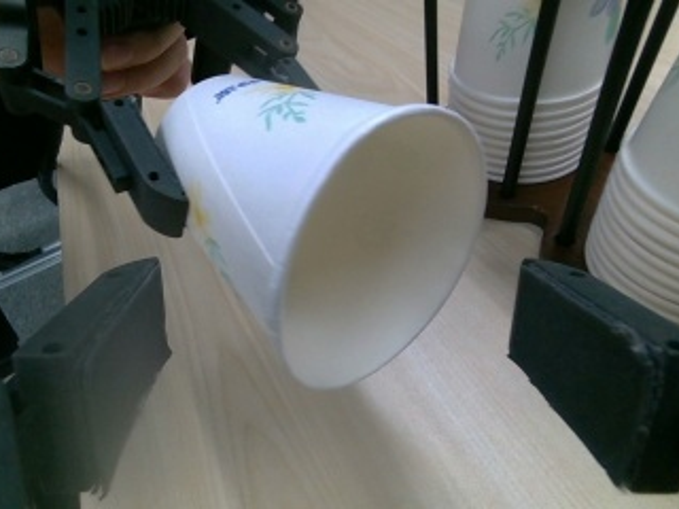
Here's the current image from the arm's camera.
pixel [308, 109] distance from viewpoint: 10 centimetres
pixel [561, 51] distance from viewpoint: 19 centimetres
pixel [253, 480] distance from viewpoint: 17 centimetres
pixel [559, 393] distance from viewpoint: 9 centimetres
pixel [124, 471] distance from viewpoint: 17 centimetres
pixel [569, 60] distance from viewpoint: 20 centimetres
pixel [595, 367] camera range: 8 centimetres
